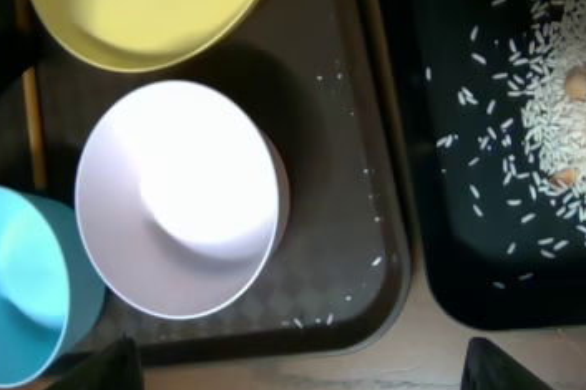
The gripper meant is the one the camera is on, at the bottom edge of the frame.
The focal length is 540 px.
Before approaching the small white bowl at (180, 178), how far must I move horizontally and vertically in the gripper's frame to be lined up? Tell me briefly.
Shift 6.9 centimeters to the left and 5.5 centimeters down.
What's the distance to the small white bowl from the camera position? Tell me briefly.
Close to 31.4 centimeters.
